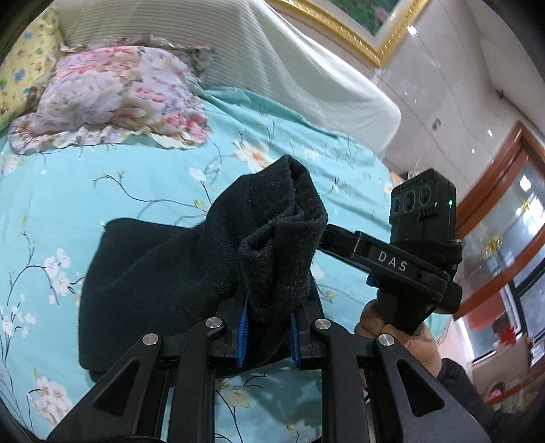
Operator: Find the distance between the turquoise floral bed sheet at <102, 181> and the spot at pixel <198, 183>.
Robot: Somewhere around 16.4 centimetres.
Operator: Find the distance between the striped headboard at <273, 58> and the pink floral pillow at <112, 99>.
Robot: Somewhere around 42.5 centimetres.
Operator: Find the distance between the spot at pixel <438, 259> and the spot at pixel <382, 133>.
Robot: Somewhere around 94.2 centimetres.
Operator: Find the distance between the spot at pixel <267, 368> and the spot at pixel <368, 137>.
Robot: Somewhere around 92.8 centimetres.
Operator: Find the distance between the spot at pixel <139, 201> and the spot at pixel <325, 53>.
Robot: Somewhere around 72.3 centimetres.
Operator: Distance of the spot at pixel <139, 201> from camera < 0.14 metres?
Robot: No
